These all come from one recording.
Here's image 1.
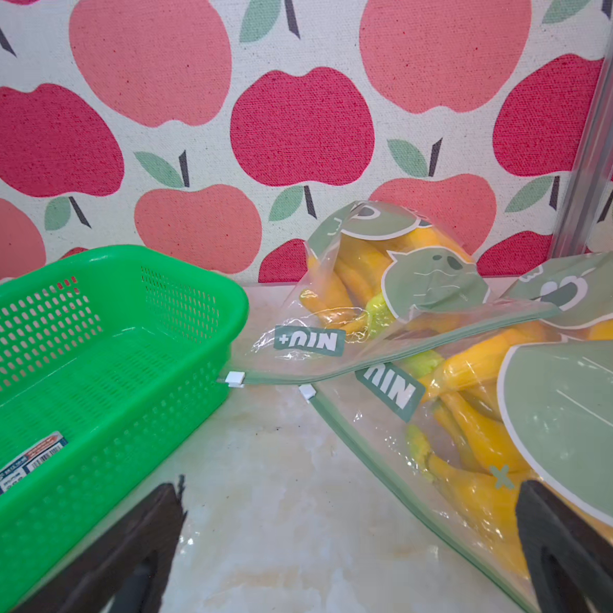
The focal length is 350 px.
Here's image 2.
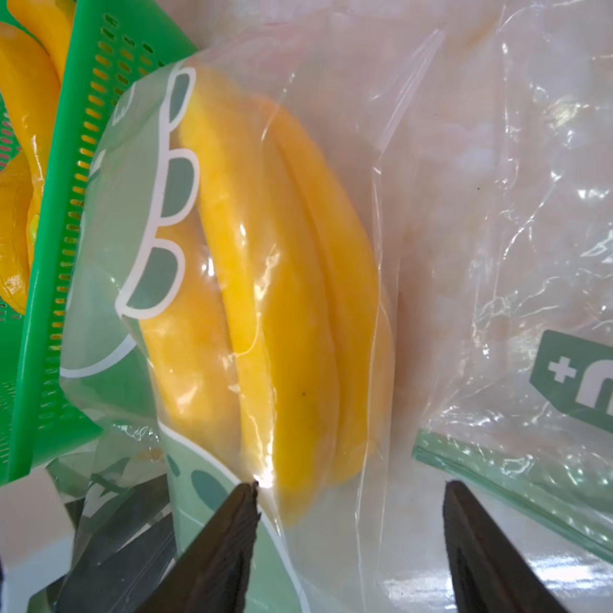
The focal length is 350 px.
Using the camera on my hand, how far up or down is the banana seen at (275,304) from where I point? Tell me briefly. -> 4.0 cm up in the wrist view.
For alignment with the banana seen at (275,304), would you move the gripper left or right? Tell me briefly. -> Left for the banana seen at (275,304).
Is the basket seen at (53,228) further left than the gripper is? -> yes
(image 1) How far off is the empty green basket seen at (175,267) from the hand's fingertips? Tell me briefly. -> 34.9 cm.
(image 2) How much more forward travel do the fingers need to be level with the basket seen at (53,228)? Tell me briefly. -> Estimated 13.3 cm.
